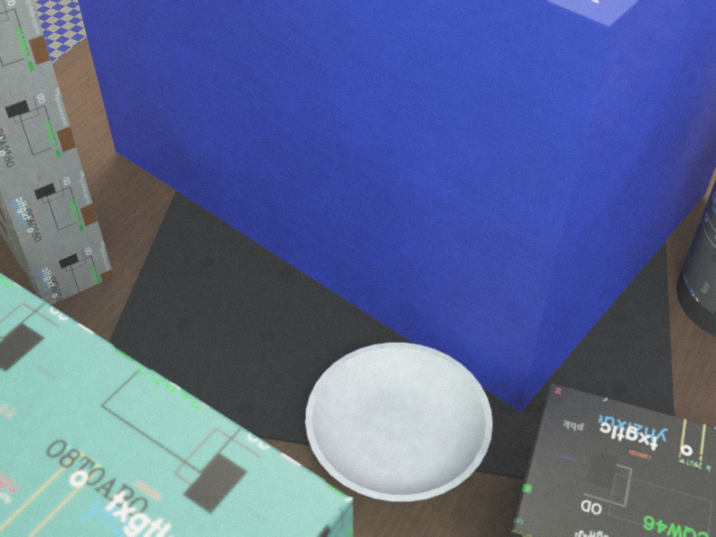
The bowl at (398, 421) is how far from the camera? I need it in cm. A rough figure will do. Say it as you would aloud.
forty-six centimetres
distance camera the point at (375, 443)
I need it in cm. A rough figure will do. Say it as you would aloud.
forty-five centimetres
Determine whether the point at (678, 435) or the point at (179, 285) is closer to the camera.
the point at (678, 435)
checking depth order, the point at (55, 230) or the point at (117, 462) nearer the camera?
the point at (117, 462)
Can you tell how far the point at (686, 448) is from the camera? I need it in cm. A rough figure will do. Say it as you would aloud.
thirty-six centimetres
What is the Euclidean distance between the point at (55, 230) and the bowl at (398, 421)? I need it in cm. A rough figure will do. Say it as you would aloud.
twenty centimetres
